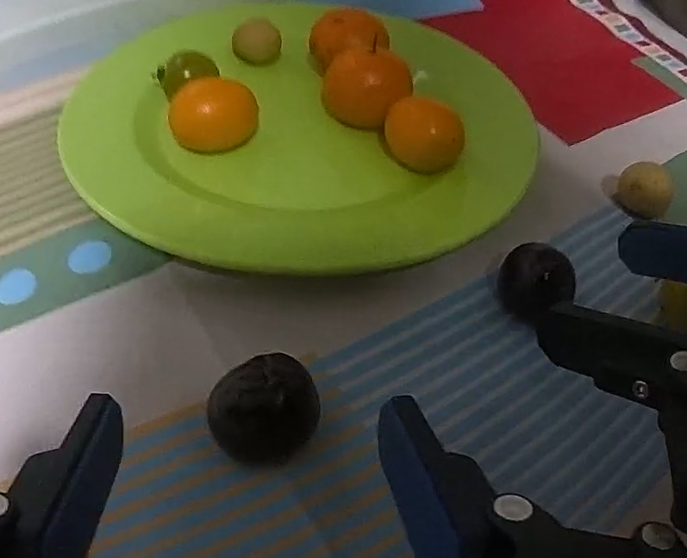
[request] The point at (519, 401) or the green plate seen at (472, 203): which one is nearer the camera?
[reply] The point at (519, 401).
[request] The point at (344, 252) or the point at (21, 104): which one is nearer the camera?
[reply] The point at (344, 252).
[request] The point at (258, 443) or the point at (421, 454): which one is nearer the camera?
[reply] The point at (421, 454).
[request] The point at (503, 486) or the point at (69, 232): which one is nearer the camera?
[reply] The point at (503, 486).
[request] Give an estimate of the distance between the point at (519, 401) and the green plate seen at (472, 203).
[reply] 0.074 meters.
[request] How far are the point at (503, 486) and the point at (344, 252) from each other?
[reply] 0.088 meters.
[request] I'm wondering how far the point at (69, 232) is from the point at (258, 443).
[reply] 0.121 meters.
